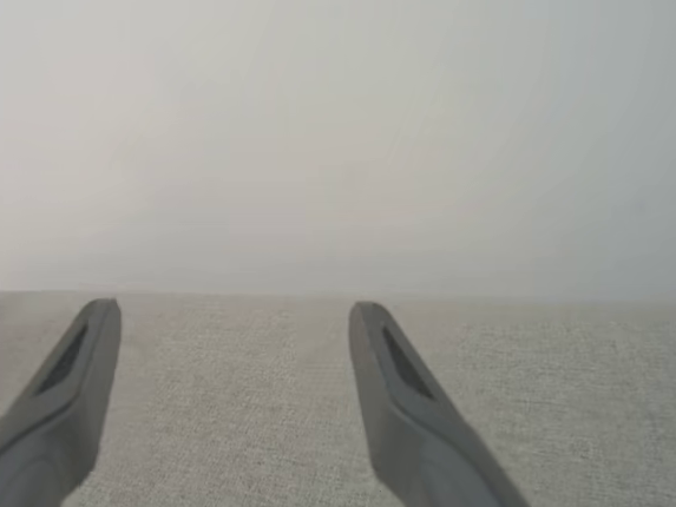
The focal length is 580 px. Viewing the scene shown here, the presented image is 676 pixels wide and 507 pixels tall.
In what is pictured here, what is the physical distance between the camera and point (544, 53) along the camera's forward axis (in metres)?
0.454

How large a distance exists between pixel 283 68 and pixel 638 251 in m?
0.328

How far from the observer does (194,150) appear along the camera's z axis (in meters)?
0.539

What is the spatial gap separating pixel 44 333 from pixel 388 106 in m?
0.323

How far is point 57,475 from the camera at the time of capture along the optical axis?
3.11 inches

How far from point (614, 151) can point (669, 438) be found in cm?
28.8

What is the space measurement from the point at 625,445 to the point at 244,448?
151 millimetres

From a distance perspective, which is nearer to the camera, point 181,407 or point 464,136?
point 181,407

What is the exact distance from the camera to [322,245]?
0.575 m

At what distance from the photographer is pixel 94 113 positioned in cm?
53.0

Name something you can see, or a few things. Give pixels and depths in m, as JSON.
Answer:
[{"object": "pale wall", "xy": [231, 30], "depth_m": 0.475}]

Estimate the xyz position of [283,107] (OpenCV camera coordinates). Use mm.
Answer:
(-48, -128, 508)

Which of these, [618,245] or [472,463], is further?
[618,245]

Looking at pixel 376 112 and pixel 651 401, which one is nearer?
pixel 651 401

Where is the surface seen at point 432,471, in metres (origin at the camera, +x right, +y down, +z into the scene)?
(0.011, 0.027, 0.077)

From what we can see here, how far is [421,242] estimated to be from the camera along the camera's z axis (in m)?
0.558

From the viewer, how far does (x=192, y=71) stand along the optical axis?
49.8cm

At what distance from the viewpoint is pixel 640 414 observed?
10.37 inches
